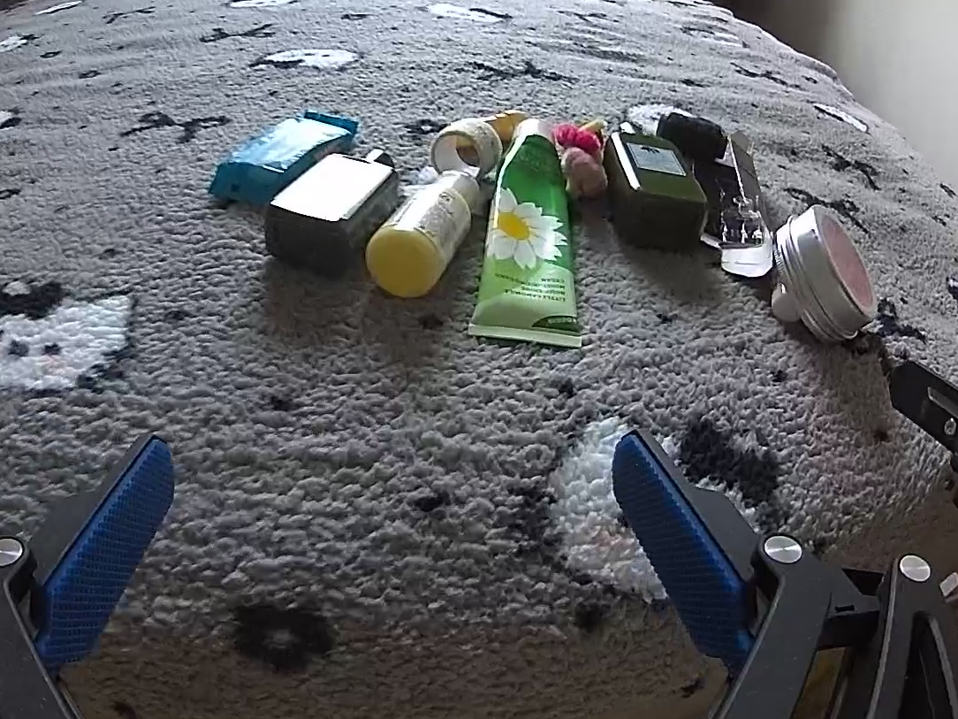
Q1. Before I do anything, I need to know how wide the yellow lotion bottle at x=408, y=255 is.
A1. Roughly 2.9 centimeters

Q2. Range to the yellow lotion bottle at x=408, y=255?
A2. Roughly 21.5 centimeters

